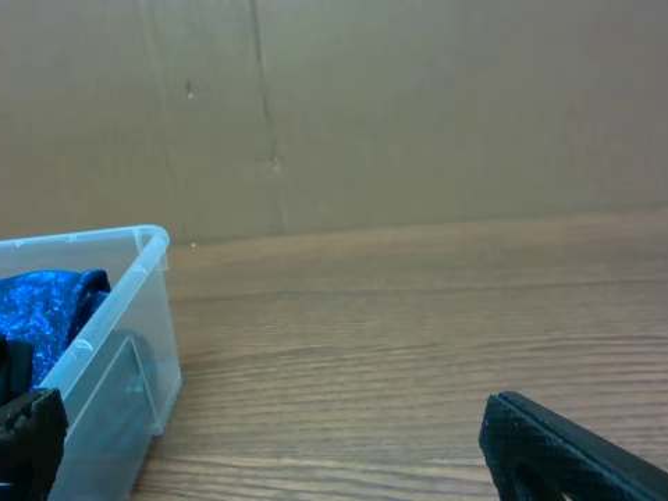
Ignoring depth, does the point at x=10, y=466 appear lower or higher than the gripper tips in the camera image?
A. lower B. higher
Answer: A.
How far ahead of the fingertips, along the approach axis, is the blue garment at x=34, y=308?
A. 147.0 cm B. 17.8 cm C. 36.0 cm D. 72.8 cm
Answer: B.
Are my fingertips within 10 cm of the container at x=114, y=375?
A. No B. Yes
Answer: A.
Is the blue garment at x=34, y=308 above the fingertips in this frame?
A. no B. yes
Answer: B.
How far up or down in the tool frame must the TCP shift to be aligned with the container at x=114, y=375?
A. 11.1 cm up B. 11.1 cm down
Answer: B.
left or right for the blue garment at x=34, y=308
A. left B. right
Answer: A.
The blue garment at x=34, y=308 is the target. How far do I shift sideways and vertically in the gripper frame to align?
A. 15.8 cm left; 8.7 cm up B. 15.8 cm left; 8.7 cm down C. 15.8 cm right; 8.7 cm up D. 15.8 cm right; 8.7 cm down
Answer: B.
